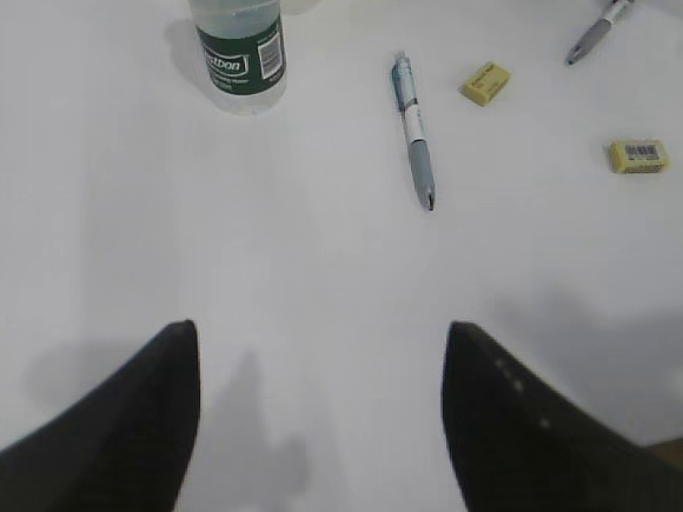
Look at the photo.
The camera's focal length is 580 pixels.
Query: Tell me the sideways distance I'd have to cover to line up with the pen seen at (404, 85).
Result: 7 cm right
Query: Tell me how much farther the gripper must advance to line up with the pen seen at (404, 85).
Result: ~34 cm
